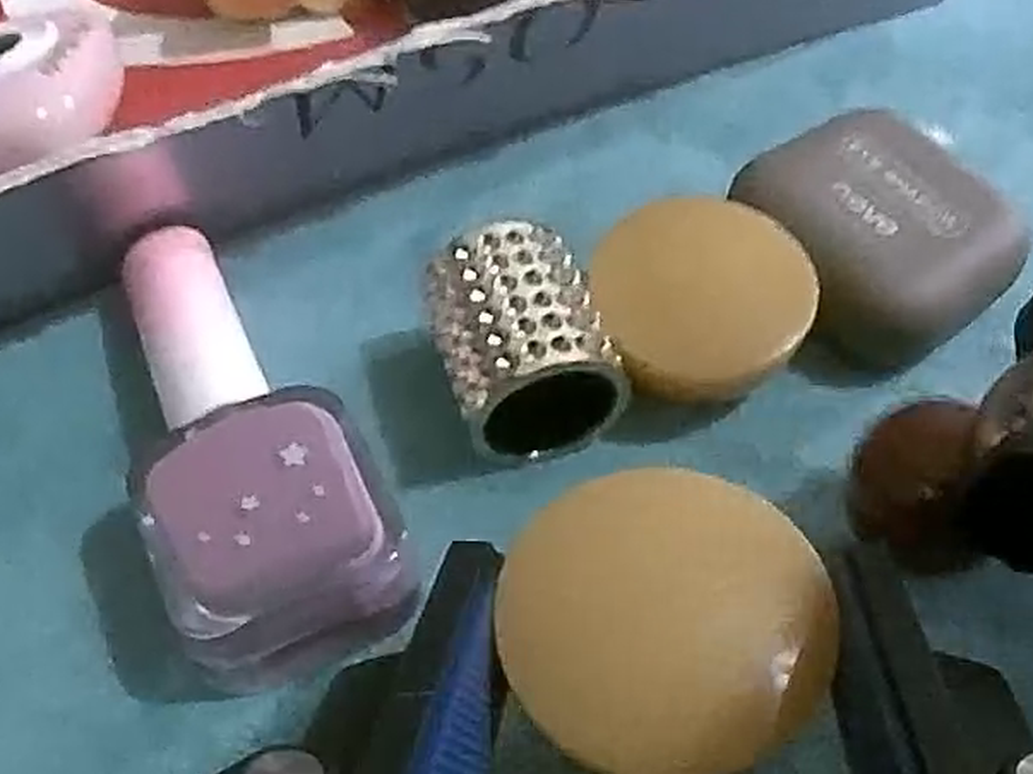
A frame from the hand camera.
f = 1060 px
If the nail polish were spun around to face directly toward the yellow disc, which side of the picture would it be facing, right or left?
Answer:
Right.
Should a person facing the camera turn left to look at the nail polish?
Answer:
No.
